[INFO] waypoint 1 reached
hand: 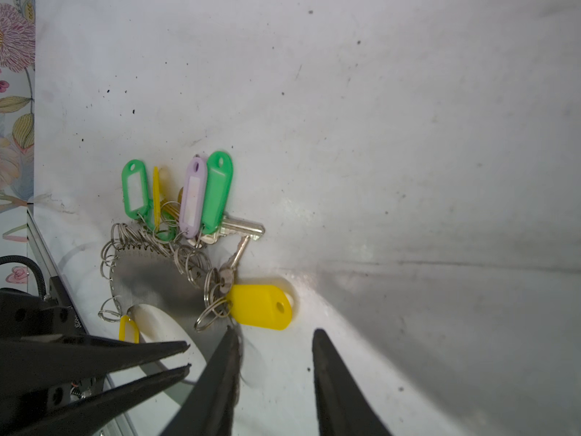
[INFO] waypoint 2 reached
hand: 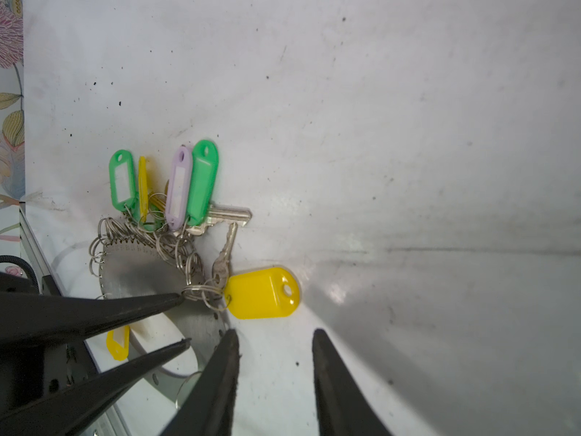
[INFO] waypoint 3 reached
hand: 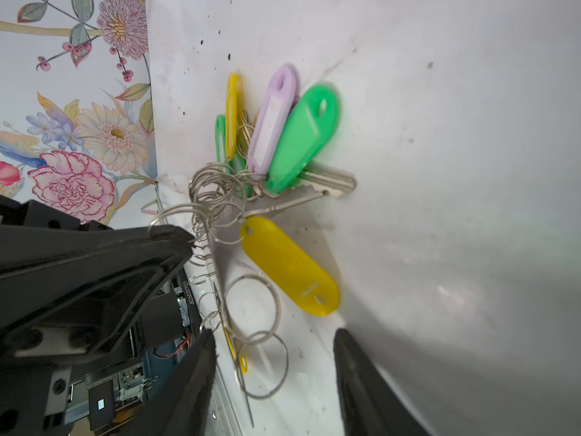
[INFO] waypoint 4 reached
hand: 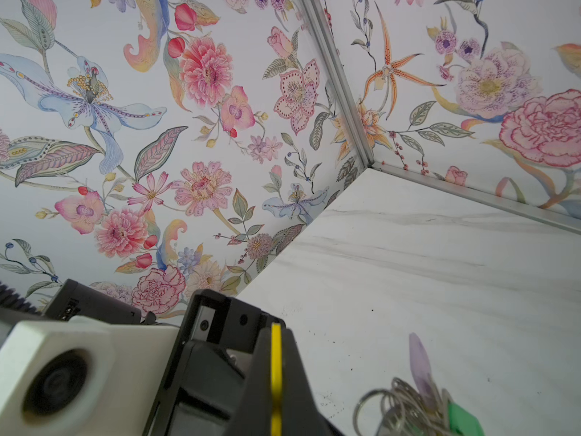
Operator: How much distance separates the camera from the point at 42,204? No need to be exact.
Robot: Seen from the camera, the point at 42,204 lies at a depth of 46 cm.
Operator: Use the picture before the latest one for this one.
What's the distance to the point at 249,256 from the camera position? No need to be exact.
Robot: The estimated depth of the point at 249,256 from the camera is 11 cm.
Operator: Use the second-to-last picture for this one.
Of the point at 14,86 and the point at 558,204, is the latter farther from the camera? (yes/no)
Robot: no
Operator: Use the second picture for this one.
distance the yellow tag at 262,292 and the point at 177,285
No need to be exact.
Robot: The distance separating the yellow tag at 262,292 and the point at 177,285 is roughly 7 cm.
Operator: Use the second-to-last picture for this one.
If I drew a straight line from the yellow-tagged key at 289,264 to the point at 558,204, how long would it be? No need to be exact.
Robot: Measured in 3D, the distance from the yellow-tagged key at 289,264 to the point at 558,204 is 8 cm.
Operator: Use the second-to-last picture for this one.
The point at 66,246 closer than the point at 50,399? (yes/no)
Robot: yes
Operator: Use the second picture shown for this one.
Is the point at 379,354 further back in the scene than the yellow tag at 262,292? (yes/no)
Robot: no
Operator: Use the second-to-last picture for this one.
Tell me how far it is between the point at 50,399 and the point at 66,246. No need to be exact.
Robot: The point at 50,399 and the point at 66,246 sit about 8 cm from each other.
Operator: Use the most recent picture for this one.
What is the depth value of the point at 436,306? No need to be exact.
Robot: The depth of the point at 436,306 is 47 cm.
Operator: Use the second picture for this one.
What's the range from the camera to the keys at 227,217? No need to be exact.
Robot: The z-distance from the camera to the keys at 227,217 is 13 cm.
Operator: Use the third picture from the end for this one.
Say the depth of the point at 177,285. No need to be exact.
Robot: Judging by eye, the point at 177,285 is 16 cm from the camera.
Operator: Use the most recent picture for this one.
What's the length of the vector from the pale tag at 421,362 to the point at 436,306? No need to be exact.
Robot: A straight line from the pale tag at 421,362 to the point at 436,306 would be 10 cm long.
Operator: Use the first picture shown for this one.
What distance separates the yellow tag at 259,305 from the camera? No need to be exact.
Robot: The distance between the lens and the yellow tag at 259,305 is 13 cm.
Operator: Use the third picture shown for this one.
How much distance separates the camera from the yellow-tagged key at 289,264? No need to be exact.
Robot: Measured from the camera, the yellow-tagged key at 289,264 is 10 cm away.
